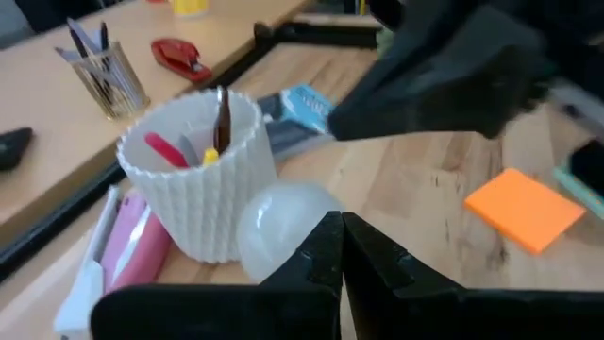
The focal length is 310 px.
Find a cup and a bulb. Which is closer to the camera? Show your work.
Cup: at (198, 196), depth ≈ 22.2 cm
Bulb: at (269, 226), depth ≈ 13.7 cm
Comparison: 13.7 < 22.2
Answer: bulb
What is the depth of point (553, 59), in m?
0.114
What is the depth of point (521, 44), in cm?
10.3
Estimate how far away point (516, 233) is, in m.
0.273
